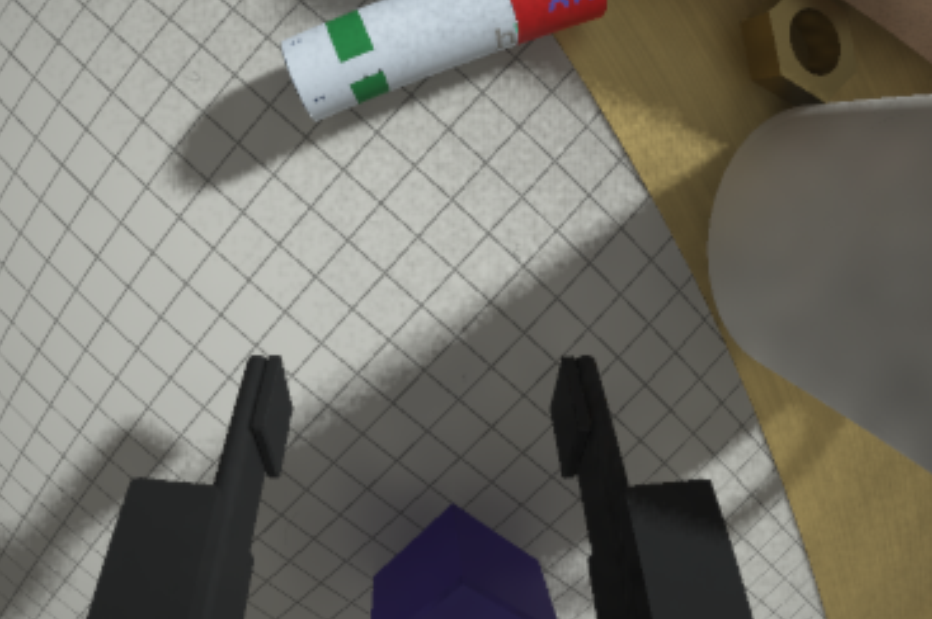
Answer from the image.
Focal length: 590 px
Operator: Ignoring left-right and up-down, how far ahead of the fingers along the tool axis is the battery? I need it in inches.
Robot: 1.4 inches in the pointing direction.
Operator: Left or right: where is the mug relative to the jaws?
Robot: Right, I think.
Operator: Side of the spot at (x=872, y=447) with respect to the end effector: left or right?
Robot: Right!
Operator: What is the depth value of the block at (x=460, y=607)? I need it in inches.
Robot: 4.5 inches, roughly.
